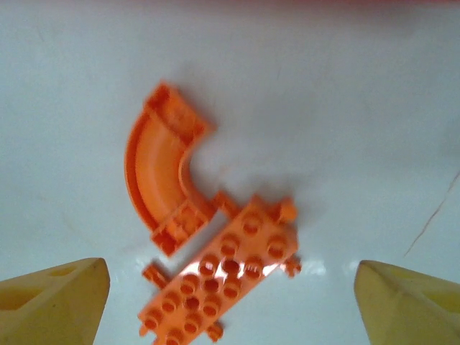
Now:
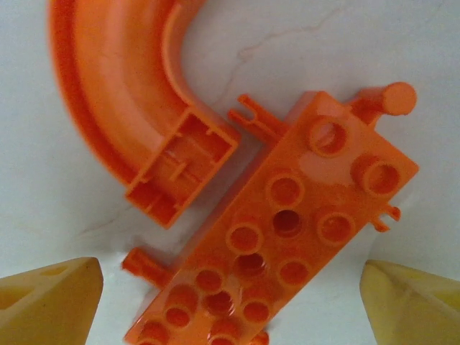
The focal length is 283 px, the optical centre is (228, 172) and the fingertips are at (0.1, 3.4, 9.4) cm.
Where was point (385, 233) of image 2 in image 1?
[291, 279]
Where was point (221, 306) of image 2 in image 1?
[192, 305]
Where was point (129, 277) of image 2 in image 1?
[145, 281]
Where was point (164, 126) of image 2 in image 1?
[174, 205]
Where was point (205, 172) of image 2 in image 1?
[192, 231]
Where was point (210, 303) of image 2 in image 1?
[187, 303]
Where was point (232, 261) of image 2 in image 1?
[200, 281]
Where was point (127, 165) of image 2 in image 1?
[153, 220]
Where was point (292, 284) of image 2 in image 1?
[229, 299]
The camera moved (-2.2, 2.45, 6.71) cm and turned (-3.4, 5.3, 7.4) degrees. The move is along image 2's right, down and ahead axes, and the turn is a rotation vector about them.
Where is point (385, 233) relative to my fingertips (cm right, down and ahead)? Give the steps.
Match in image 1: (291, 279)
Lens distortion: small
Corrected for the turn = (291, 279) rotated by (3.4, -5.3, -7.4) degrees = (275, 252)
Parallax in x = 275 − 385 = -110 px
Pixels from centre = 275 − 228 = 47 px
Depth = (focal length × move right − pixels from centre × move ahead) ÷ parallax = (283 × (-2.2) − 47 × 6.71) ÷ (-110) = (-622.6 − 315.37) ÷ (-110) = -937.97 ÷ (-110) = 8.5 cm
Right of the camera = (x − centre x) × depth ÷ focal length = (385 − 228) × 8.5 ÷ 283 = 4.7 cm
Down from the camera = (y − centre y) × depth ÷ focal length = (233 − 172) × 8.5 ÷ 283 = 1.8 cm
From the fingertips = (right, down, depth) − fingertips = (4.7, 1.8, 8.5) − (0.1, 3.4, 9.4) = (4.6, -1.6, -0.9) cm
Between the fingers? maybe
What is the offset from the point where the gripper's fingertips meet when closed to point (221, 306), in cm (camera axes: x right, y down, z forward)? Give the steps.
Match in image 1: (192, 305)
Lens distortion: small
Corrected for the turn = (192, 305) rotated by (3.4, -5.3, -7.4) degrees = (183, 292)
Parallax in x = 183 − 221 = -38 px
Pixels from centre = 183 − 228 = -45 px
Depth = (focal length × move right − pixels from centre × move ahead) ÷ parallax = (283 × (-2.2) − (-45) × 6.71) ÷ (-38) = (-622.6 − (-301.95)) ÷ (-38) = -320.65 ÷ (-38) = 8.4 cm
Right of the camera = (x − centre x) × depth ÷ focal length = (221 − 228) × 8.4 ÷ 283 = -0.2 cm
Down from the camera = (y − centre y) × depth ÷ focal length = (306 − 172) × 8.4 ÷ 283 = 4.0 cm
From the fingertips = (right, down, depth) − fingertips = (-0.2, 4.0, 8.4) − (0.1, 3.4, 9.4) = (-0.3, 0.6, -1.0) cm
Between the fingers? yes
